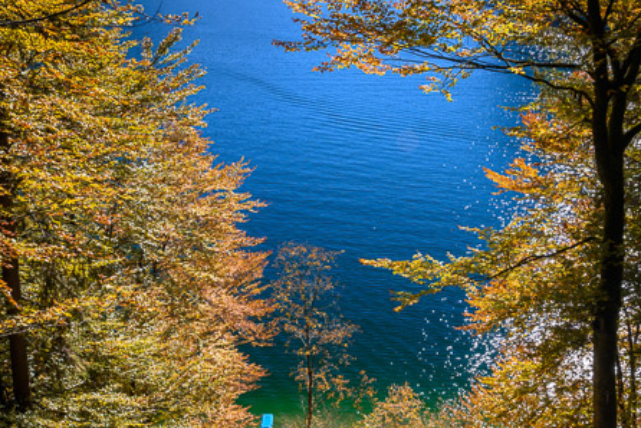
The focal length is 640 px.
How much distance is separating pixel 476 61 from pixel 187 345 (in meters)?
15.0

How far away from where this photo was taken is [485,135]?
64426 millimetres

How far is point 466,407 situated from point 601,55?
26.3 meters

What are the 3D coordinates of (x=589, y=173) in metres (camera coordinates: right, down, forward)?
(6.82, -1.03, 15.63)

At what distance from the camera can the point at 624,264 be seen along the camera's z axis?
35.8ft

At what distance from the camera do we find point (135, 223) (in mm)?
17801

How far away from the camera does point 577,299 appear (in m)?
9.70

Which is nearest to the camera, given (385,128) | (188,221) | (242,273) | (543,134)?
(543,134)

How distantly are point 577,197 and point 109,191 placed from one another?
10.8 metres

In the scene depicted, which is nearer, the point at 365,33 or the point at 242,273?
the point at 365,33

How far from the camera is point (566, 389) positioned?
14316 millimetres

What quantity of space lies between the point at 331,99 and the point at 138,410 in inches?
2321

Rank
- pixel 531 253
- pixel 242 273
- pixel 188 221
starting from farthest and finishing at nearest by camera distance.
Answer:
pixel 242 273, pixel 188 221, pixel 531 253

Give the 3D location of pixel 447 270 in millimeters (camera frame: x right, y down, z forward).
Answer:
(2182, 964, 10733)

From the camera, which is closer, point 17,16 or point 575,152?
point 17,16

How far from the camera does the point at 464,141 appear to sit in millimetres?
63561

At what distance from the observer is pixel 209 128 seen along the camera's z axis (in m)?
61.2

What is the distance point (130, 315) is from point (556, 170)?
12.6 m

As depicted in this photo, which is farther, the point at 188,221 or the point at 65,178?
the point at 188,221

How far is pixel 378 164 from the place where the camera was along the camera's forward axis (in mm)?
57942

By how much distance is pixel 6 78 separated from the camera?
1079 cm

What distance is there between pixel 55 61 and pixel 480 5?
7239 mm

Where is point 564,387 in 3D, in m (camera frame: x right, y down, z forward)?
(5.65, 4.00, 14.38)
